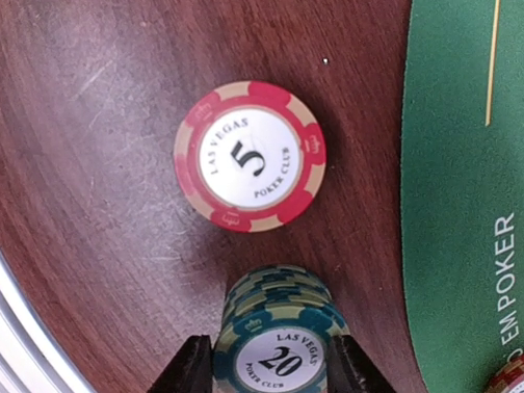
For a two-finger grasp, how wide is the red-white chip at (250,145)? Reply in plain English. About 3.9cm across.
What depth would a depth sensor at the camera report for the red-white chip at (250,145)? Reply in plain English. Around 8.9cm.
